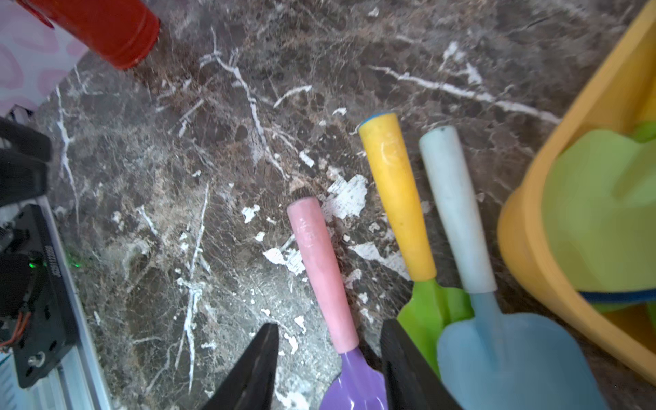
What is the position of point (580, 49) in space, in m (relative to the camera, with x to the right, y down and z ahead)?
(0.183, -0.104, 0.165)

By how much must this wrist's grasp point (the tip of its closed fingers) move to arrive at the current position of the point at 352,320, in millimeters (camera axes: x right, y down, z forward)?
(18, 23, 62)

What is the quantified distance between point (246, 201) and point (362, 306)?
0.434ft

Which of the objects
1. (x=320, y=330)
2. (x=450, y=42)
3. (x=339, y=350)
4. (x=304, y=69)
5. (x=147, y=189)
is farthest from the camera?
(x=147, y=189)

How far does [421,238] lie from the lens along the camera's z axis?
141mm

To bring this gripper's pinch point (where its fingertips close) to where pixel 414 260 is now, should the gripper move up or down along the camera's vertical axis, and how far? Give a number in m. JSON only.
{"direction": "up", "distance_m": 0.019}

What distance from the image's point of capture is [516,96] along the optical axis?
0.556ft

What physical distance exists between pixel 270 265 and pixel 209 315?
0.227ft

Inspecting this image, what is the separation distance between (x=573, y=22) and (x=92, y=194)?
49.5cm

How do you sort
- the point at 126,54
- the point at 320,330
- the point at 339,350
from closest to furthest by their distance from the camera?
the point at 339,350 → the point at 320,330 → the point at 126,54

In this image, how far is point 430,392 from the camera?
0.062 metres

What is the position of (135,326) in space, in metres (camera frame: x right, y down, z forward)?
(-0.181, 0.108, 0.219)

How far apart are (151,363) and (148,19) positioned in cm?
38.5

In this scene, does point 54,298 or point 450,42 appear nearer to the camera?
point 450,42

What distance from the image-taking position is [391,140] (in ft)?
0.458

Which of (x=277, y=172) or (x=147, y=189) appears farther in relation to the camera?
(x=147, y=189)

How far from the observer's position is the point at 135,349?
0.214 m

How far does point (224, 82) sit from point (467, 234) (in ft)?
0.900

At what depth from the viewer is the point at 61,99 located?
0.353 m

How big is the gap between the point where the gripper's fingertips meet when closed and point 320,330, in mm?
85

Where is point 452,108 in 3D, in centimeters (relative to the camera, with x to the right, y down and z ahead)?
(10.1, -7.1, 18.1)

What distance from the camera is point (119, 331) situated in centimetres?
22.3

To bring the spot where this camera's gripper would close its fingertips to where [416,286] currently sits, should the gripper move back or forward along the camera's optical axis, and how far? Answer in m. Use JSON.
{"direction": "forward", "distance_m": 0.053}

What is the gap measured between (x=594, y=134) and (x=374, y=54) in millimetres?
165

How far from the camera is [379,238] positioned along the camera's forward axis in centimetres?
17.4

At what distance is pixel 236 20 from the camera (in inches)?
10.90

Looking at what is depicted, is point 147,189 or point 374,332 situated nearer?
point 374,332
